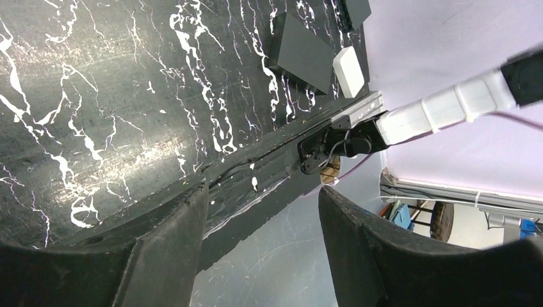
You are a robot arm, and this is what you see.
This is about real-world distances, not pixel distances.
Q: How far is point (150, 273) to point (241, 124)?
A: Measured in 3D, the distance from point (150, 273) to point (241, 124) is 39.8 centimeters.
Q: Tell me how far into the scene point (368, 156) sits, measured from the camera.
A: Measured from the camera, point (368, 156) is 75.7 centimeters away.
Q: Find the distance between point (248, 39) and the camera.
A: Looking through the camera, point (248, 39) is about 46.1 centimeters away.
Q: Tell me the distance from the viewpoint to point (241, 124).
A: Looking through the camera, point (241, 124) is about 46.6 centimeters away.
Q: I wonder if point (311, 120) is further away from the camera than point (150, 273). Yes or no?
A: yes
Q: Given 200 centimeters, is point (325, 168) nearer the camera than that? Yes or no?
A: yes
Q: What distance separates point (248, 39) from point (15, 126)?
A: As the crow flies, point (248, 39) to point (15, 126) is 33.4 centimeters.
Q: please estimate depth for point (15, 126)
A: In this image, the depth of point (15, 126) is roughly 27.0 centimeters.
